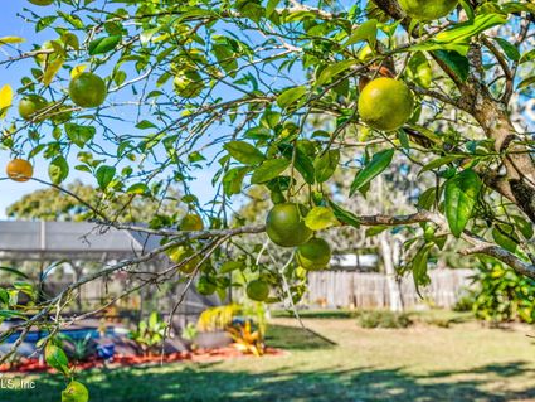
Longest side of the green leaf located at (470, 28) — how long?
approximately 93 millimeters
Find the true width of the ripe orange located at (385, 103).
approximately 72 millimeters
